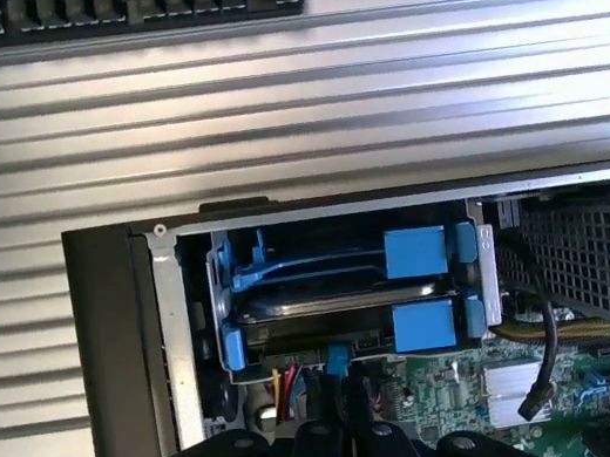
Tell me the distance between the camera and point (222,298). (Unit: centimetres) Tell me briefly.
Answer: It's about 20.6cm away.
Is point (520,257) more remote from the camera than point (463,202)? Reply YES or NO.
Answer: YES
Not the pixel distance, the real one: how far is point (441,260) from point (463,202) in centimetres? Tell me briefly.
Answer: roughly 2.7cm
What's the camera depth reading for point (441,260) in centimetres? Tell me briefly.
Answer: About 19.6cm.
How much distance separates the camera from point (600,211) in centimetres? Tell me briefly.
Answer: The depth is 20.0cm.
